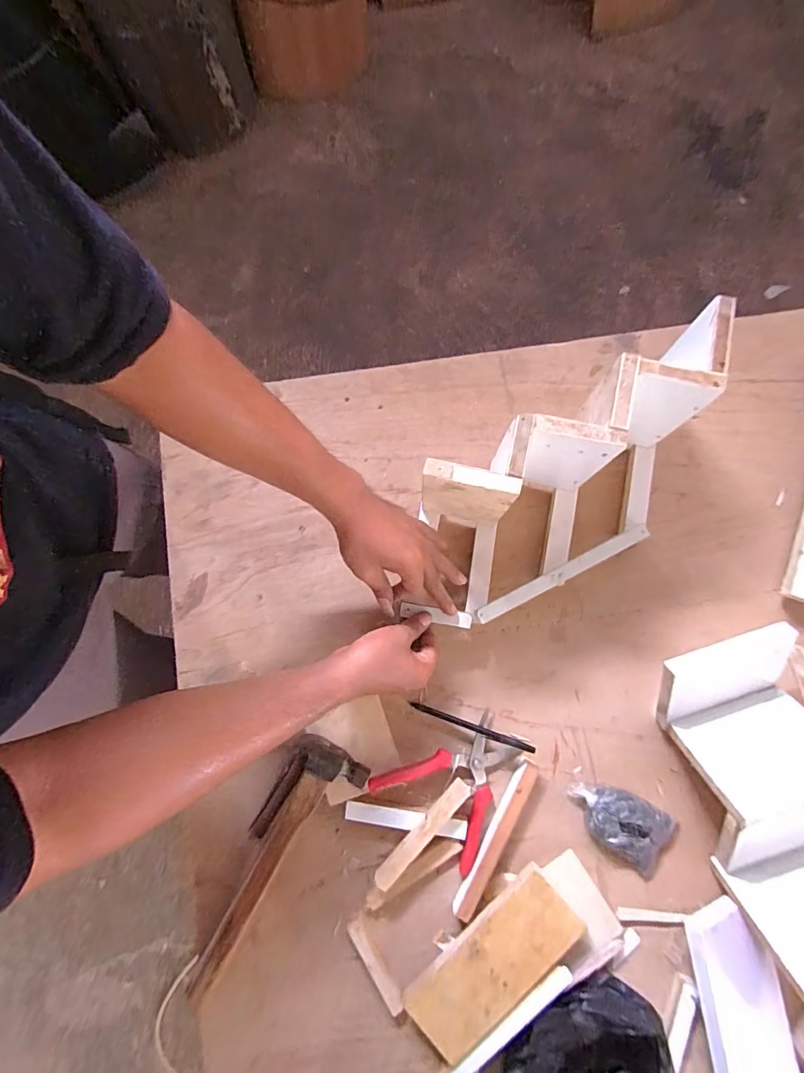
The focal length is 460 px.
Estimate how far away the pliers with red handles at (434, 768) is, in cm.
54.2
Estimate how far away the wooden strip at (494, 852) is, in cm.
53.7
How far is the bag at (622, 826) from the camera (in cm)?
53.6
